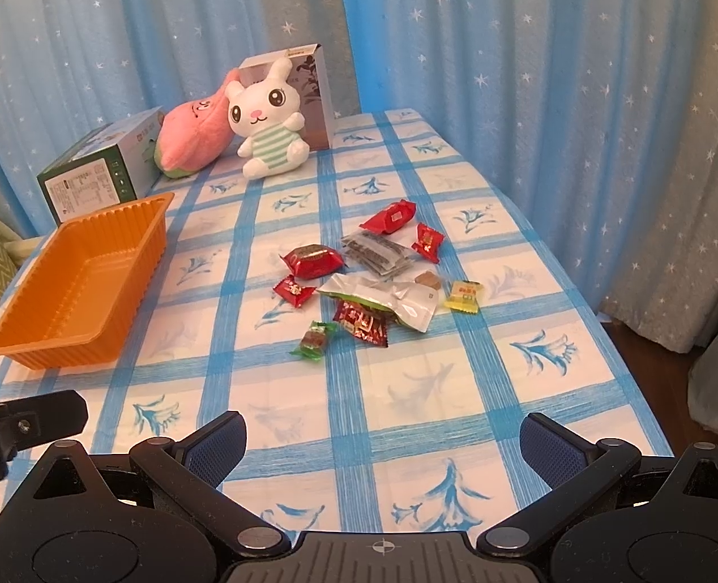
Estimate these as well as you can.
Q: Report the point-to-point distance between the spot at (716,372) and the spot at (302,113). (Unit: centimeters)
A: 128.8
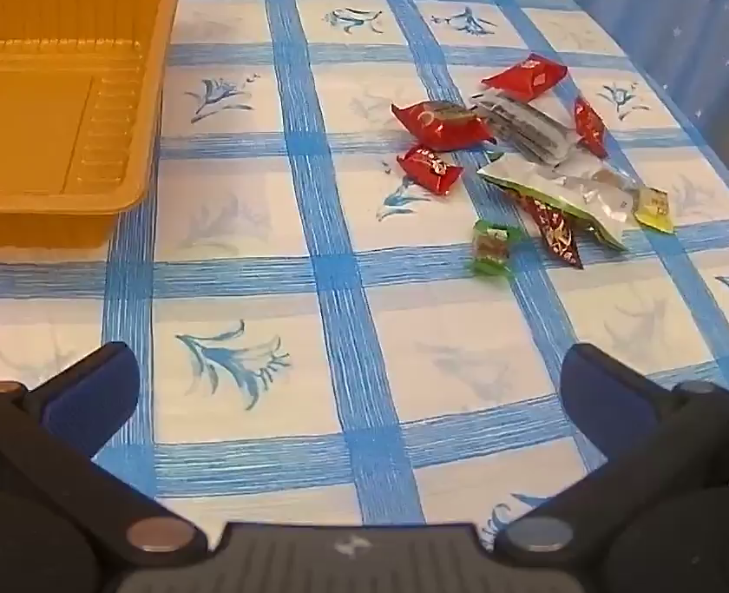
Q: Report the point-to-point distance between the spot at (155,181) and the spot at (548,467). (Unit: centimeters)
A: 28.6
